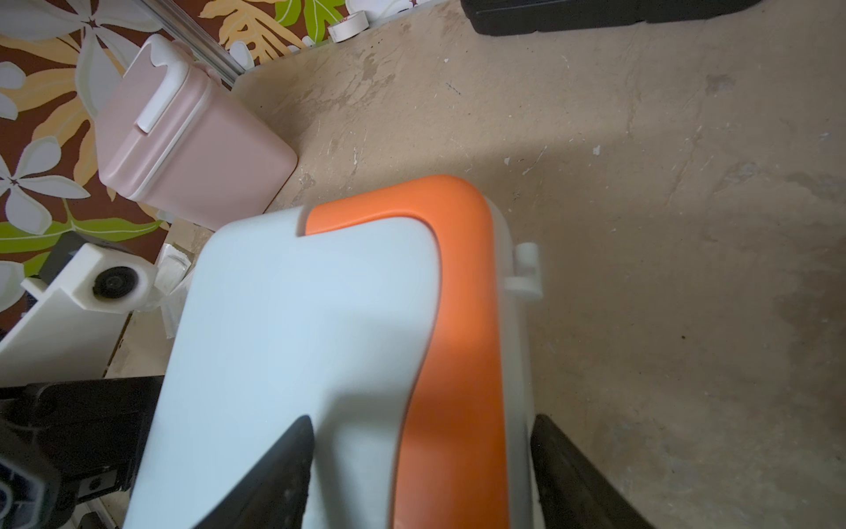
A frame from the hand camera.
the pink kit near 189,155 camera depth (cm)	33.4
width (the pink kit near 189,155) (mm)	148
